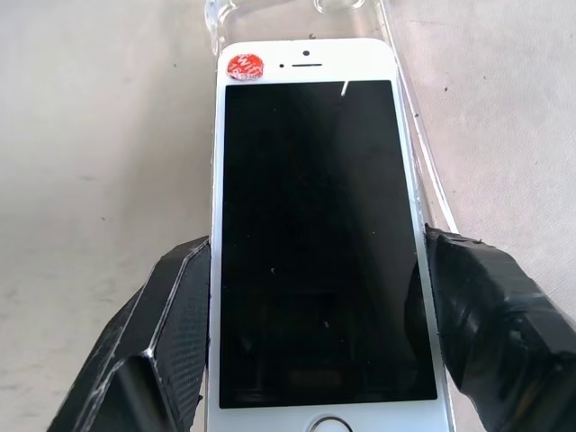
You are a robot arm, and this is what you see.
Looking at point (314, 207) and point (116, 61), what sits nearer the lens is point (314, 207).
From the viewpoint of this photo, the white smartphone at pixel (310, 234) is 93 mm away.
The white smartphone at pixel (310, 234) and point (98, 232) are 68 mm apart.
